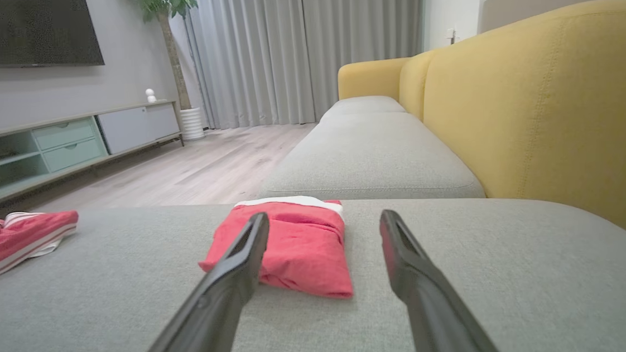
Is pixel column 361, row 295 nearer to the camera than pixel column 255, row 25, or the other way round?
Pixel column 361, row 295

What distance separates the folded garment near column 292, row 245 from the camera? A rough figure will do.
27 centimetres

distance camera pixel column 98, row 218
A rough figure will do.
52 centimetres

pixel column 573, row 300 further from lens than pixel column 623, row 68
No

